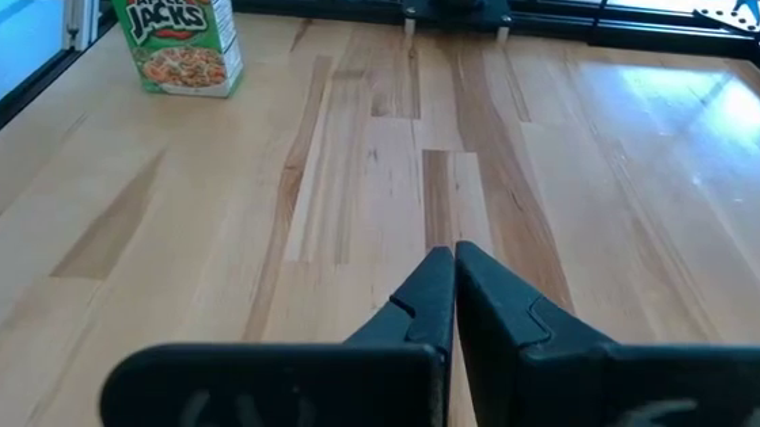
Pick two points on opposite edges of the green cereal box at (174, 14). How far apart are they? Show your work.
True span ≈ 8.1 cm
Edges: (121, 24), (230, 5)
Apparent span = sqrt((230 - 121)^2 + (24 - 5)^2) = 111 px
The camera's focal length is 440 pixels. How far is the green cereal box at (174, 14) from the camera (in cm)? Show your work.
Depth = focal length * true span / apparent span = 440 * 8.1 / 111 = 32.1 cm
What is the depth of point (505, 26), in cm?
49.1
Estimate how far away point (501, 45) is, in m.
0.499
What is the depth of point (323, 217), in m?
0.294
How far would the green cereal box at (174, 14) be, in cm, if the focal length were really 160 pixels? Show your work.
Depth = focal length * true span / apparent span = 160 * 8.1 / 111 = 11.7 cm
